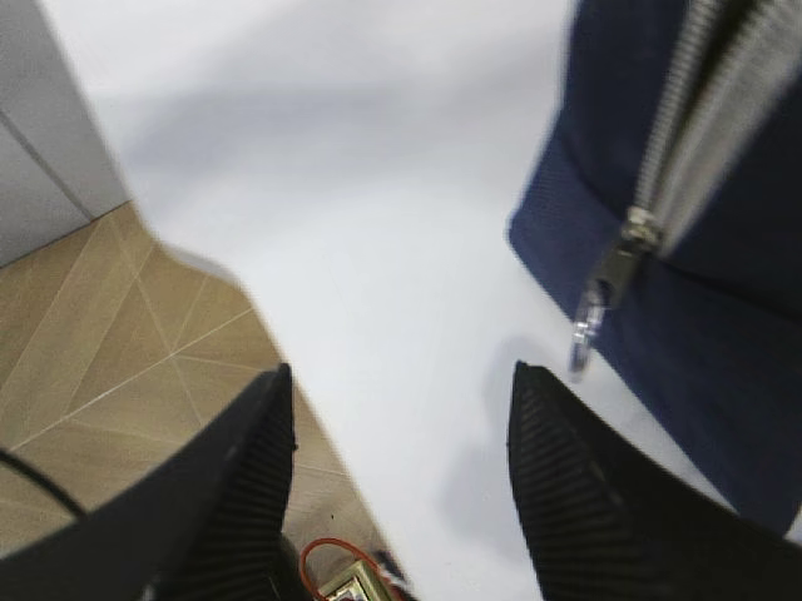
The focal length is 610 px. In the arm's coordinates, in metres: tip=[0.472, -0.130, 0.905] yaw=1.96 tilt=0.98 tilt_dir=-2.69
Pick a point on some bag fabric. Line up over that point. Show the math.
Bag fabric: at (703, 334)
Where the gripper would land: (423, 514)
Gap right in the image ≈ 0.079 m
Gap up in the image ≈ 0.028 m
Image right, in the arm's axes = (cos(yaw), sin(yaw)) = (cos(1.96), sin(1.96)) = (-0.379, 0.925)
Image up, in the arm's axes = (-sin(yaw), cos(yaw)) = (-0.925, -0.379)
Move = gap right × image right + gap up × image up = 0.079 × (-0.379, 0.925) + 0.028 × (-0.925, -0.379) = (-0.056, 0.062) m
New position = tip + move = (0.472, -0.130) + (-0.056, 0.062) = (0.416, -0.068) m
Distance to move = √((-0.056)² + 0.062²) = 0.084 m
Lined up before moving (within 0.02 m)? 0.084 ≥ 0.02, so no
